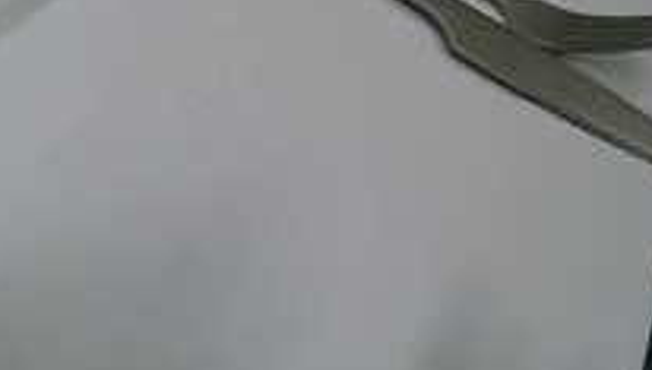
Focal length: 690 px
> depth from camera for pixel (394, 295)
0.154 m
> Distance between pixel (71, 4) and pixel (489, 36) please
0.125 m
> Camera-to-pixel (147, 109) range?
0.176 m
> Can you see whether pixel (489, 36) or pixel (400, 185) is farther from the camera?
pixel (489, 36)
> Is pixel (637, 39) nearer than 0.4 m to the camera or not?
yes
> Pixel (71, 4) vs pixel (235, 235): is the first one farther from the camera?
yes
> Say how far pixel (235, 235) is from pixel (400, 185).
0.045 m
